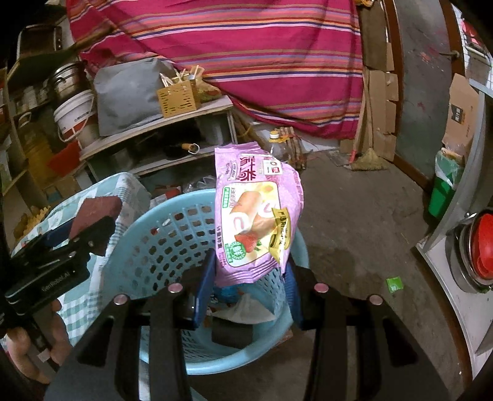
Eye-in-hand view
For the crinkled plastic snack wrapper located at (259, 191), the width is 6 centimetres.
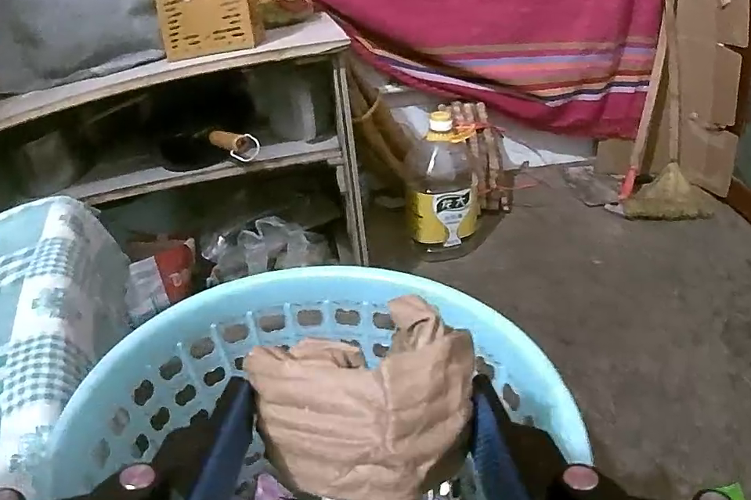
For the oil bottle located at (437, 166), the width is 15 centimetres.
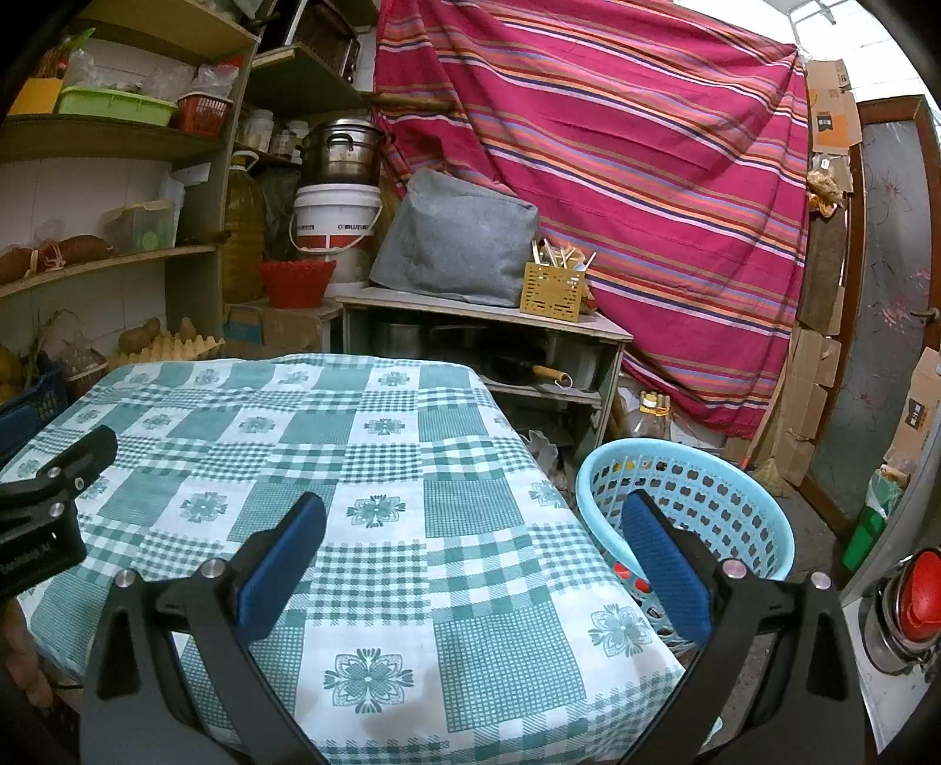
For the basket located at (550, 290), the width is 15 centimetres.
